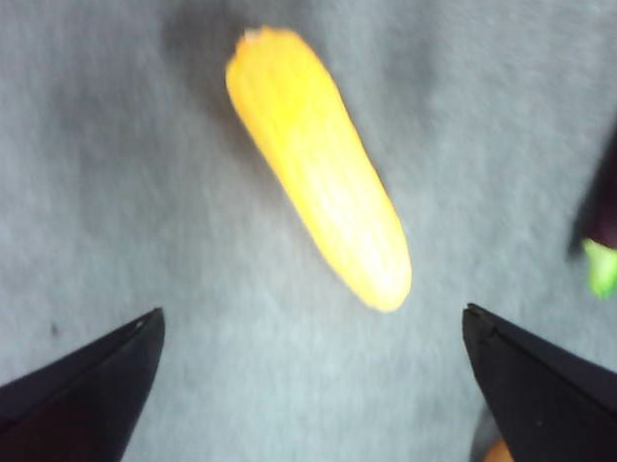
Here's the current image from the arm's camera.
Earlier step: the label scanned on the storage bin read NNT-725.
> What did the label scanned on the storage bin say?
NNT-725
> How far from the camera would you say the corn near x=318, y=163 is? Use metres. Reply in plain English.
Looking through the camera, the corn near x=318, y=163 is about 0.185 m away.
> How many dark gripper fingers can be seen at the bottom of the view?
Two
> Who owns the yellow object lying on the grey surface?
I can't tell who owns it from the photo.
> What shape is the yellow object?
Long with rounded ends
